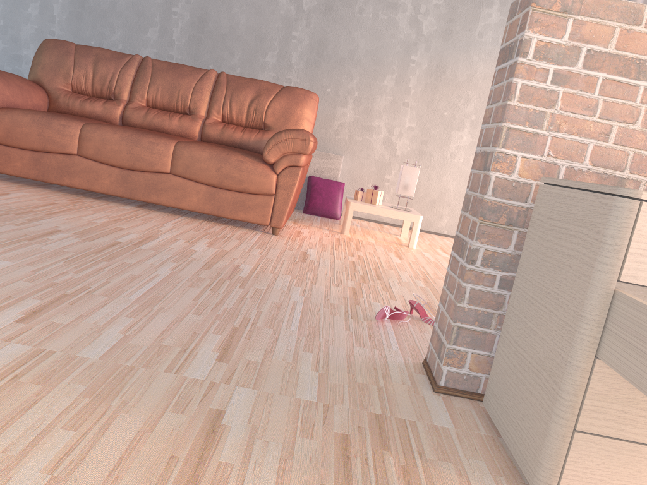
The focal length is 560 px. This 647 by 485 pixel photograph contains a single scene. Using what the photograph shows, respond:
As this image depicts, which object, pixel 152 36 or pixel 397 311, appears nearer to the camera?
pixel 397 311

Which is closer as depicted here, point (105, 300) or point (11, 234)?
point (105, 300)

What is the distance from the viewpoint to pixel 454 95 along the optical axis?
4.91 meters

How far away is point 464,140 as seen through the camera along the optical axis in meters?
4.97

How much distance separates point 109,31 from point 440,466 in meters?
4.87

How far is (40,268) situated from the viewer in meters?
1.88

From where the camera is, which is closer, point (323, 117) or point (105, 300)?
point (105, 300)

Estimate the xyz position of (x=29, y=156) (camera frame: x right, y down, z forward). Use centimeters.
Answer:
(-175, -51, 333)

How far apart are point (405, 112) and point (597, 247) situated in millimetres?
4103

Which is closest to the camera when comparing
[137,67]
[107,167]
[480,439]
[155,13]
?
[480,439]

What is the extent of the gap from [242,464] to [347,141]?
4.21 metres

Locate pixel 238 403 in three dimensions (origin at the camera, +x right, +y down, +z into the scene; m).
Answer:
(-0.19, 0.35, 1.23)

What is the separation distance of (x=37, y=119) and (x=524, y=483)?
127 inches

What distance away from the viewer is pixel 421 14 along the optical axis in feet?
15.8

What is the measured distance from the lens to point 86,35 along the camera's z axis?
192 inches

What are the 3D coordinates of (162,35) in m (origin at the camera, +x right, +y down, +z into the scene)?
(-1.41, -1.80, 4.88)

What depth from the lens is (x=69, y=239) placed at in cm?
234

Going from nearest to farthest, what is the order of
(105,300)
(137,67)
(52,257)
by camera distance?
1. (105,300)
2. (52,257)
3. (137,67)

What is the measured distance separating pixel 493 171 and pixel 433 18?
3.86 metres

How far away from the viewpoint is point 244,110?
13.0 feet

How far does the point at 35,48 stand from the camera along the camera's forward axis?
4.92 metres

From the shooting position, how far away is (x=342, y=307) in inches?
83.9

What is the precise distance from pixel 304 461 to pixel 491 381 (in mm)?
583
